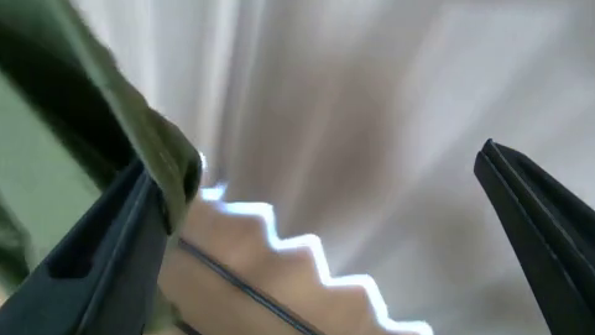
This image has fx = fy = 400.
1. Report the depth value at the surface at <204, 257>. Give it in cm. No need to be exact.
The z-distance from the camera to the surface at <204, 257> is 102 cm.
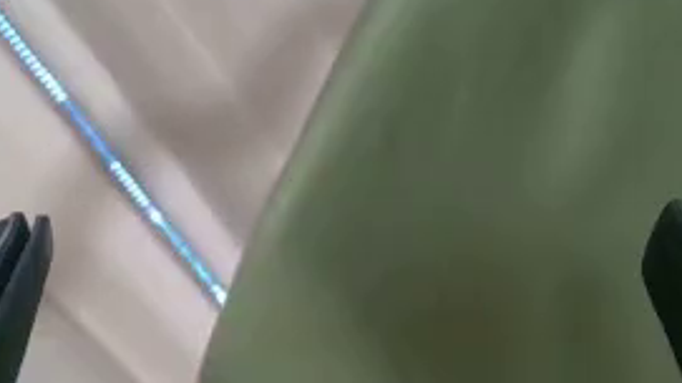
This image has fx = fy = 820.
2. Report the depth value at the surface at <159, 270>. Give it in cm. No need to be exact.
The z-distance from the camera to the surface at <159, 270> is 65 cm.
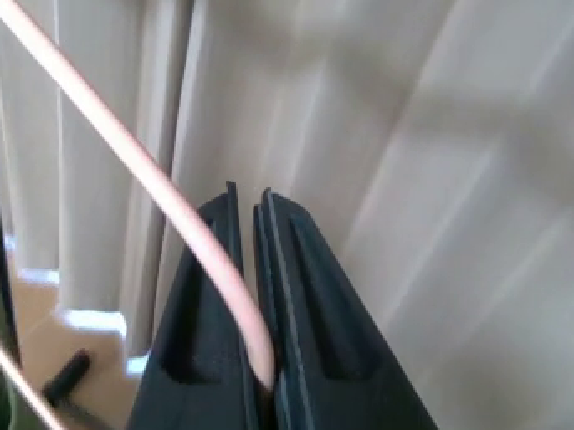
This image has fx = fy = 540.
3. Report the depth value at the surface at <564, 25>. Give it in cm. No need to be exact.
The z-distance from the camera to the surface at <564, 25> is 49 cm.
